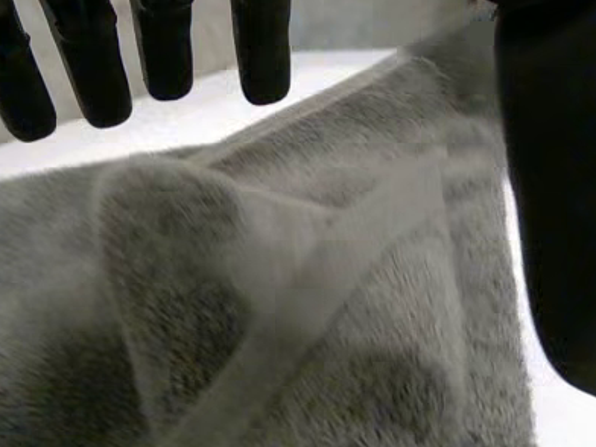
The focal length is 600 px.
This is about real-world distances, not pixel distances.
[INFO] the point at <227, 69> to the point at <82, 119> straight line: 0.24 metres.
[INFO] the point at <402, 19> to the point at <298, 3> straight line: 0.27 metres.
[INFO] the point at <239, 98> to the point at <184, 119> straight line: 0.08 metres.
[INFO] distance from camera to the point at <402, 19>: 1.13 metres.
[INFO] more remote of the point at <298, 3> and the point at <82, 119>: The point at <298, 3>.
